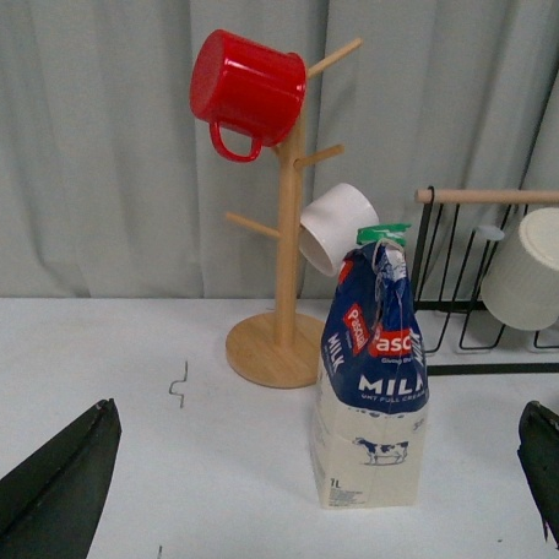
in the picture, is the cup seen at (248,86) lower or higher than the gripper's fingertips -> higher
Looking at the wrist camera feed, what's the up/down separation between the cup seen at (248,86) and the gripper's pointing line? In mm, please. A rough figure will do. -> up by 27
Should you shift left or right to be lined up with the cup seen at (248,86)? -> left
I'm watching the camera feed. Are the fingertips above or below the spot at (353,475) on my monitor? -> above
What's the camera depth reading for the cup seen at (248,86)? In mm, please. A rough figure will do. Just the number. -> 359
